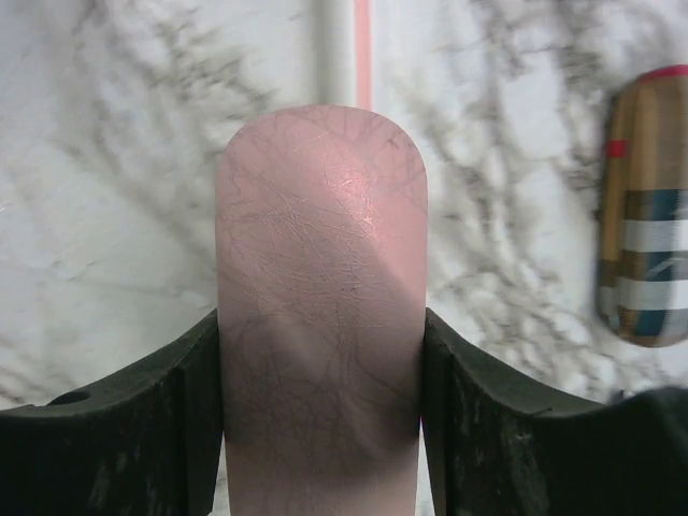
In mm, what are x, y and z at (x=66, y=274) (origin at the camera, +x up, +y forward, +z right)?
(-6, 173, -117)

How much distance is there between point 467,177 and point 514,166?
31 millimetres

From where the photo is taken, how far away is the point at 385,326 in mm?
113

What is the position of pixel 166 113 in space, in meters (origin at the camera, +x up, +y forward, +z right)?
(0.062, 0.176, -0.076)

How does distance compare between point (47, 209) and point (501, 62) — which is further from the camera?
point (501, 62)

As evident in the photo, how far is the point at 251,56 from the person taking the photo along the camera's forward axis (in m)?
0.18

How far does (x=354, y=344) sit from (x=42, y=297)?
14.1cm

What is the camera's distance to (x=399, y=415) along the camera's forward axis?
116 millimetres

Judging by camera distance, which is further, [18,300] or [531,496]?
[18,300]

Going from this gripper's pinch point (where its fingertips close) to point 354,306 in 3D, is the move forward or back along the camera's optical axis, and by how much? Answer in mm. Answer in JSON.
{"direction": "back", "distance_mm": 37}

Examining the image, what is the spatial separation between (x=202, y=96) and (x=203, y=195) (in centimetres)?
4.2

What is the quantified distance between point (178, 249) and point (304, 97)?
0.09 meters

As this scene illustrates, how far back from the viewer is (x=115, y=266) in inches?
7.03

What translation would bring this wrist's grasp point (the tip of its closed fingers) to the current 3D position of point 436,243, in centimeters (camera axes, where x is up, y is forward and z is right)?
(2.9, 7.5, 5.3)

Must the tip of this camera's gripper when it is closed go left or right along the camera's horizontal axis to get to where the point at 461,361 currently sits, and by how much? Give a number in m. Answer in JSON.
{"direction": "right", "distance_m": 0.031}

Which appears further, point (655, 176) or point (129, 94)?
point (655, 176)

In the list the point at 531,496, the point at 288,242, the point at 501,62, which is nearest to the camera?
the point at 531,496

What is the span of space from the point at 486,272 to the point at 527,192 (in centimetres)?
5.1

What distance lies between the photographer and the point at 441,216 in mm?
223

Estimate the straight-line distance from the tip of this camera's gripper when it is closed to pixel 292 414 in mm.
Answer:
43

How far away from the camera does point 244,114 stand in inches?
7.28

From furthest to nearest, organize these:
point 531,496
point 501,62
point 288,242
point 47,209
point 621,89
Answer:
1. point 621,89
2. point 501,62
3. point 47,209
4. point 288,242
5. point 531,496

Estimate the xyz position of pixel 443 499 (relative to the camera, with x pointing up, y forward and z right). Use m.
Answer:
(-0.058, 0.101, 0.023)

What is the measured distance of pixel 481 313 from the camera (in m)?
0.24

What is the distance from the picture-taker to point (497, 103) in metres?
0.22

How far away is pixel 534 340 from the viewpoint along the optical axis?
25.5cm

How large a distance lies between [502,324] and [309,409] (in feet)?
0.55
